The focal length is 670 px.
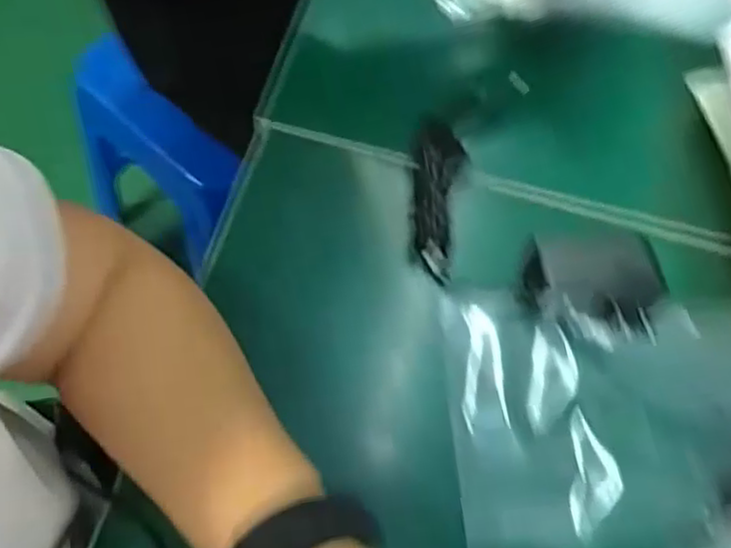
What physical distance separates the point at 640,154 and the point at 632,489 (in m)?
0.257

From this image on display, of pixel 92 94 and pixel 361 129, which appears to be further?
pixel 92 94

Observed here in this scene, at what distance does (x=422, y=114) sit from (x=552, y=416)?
0.701ft

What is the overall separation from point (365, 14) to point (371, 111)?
0.087m

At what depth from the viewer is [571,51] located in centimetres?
48.4

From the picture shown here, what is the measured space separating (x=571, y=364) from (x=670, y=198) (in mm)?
209

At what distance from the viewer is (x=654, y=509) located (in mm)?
370

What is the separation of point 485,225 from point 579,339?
8.3cm

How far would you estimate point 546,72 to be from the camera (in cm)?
48.6

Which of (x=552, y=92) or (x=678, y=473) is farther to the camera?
(x=552, y=92)

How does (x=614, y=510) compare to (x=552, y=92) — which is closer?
(x=614, y=510)

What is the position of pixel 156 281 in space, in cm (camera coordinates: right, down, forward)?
(-10.2, 0.4, 31.6)

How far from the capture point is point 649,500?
37.2cm

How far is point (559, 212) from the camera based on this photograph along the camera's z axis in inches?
16.73

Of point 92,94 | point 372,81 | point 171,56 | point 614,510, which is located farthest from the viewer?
point 92,94

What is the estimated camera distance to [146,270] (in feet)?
1.051

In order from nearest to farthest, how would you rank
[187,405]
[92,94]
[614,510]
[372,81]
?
[187,405], [614,510], [372,81], [92,94]

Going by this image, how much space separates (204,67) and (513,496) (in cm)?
44.6

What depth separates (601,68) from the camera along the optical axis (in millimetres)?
489

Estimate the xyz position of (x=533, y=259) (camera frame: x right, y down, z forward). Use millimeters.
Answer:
(97, -10, 404)

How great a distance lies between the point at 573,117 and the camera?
19.74 inches

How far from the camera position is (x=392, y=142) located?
461 millimetres

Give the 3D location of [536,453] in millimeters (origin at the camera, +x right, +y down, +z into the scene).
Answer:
(89, 94, 377)
